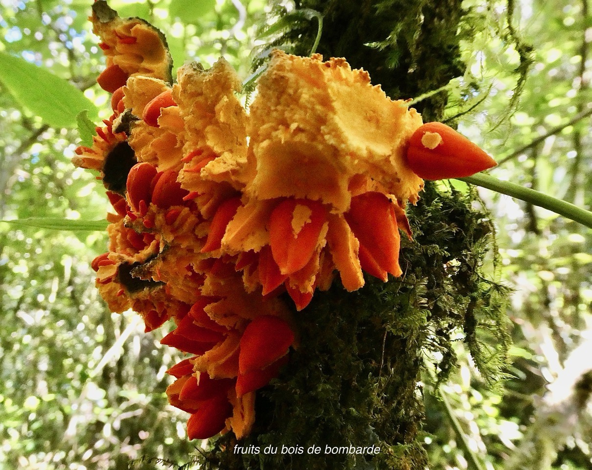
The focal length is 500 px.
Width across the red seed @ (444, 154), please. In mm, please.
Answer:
10 millimetres.
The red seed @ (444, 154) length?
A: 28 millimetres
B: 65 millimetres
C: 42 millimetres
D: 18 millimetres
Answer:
D
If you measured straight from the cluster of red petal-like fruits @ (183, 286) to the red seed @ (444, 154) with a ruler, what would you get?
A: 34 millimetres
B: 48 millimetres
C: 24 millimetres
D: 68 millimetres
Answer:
D
